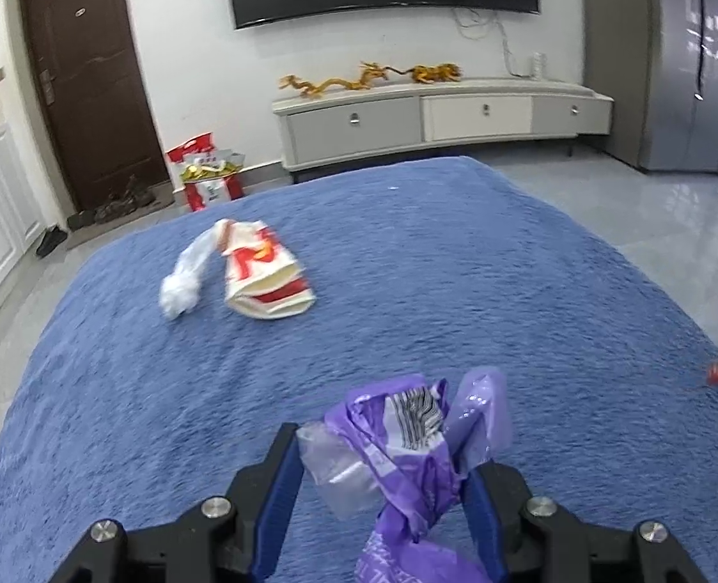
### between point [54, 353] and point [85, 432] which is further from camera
point [54, 353]

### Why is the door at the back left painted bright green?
The door isn't green; it is dark brown.

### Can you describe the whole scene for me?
A gripper holds a crumpled purple plastic wrapper above a fuzzy blue surface, where a white plastic bag and a crumpled paper bag with red and yellow markings also lie. Behind it is a low grey and white cabinet with golden dragon-like figures on top and a dark screen on the wall above. A brown door with shoes beside it is on the left, and a tall grey appliance stands on the right.

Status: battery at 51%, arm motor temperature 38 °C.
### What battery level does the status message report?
51%

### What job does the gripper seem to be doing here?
Picking up discarded wrappers and bags

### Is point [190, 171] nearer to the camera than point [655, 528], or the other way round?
point [655, 528]

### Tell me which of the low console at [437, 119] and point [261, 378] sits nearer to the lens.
point [261, 378]

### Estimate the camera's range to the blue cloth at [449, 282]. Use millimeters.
304 mm

